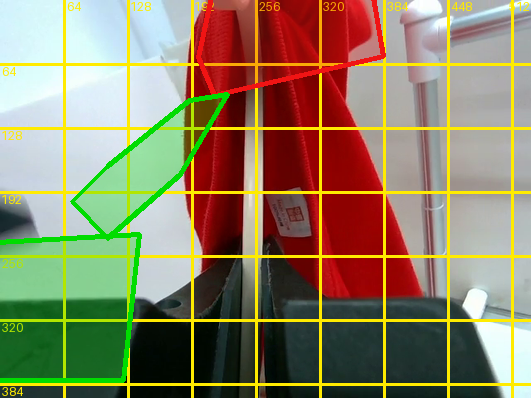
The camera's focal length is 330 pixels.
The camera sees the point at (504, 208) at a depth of forty-nine centimetres.
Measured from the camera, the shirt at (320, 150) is fifteen centimetres away.
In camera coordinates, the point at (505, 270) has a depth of fifty-three centimetres.
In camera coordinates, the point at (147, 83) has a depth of sixty-nine centimetres.
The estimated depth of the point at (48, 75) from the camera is sixty-four centimetres.
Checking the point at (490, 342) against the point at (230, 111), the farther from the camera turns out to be the point at (490, 342).
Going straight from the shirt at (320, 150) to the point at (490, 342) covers fifty-five centimetres.
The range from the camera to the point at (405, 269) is sixteen centimetres.
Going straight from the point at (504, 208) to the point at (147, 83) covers sixty-nine centimetres.
